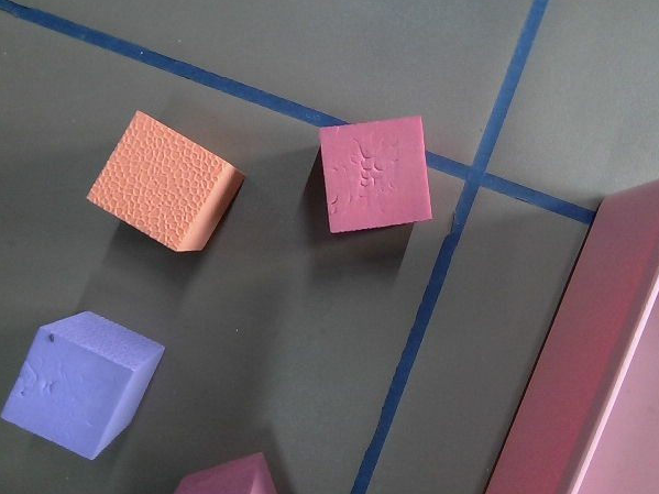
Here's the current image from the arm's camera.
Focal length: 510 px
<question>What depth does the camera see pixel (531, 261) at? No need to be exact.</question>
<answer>349 mm</answer>
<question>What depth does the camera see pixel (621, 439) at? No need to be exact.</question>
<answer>347 mm</answer>
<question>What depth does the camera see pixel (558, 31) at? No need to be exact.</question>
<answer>345 mm</answer>
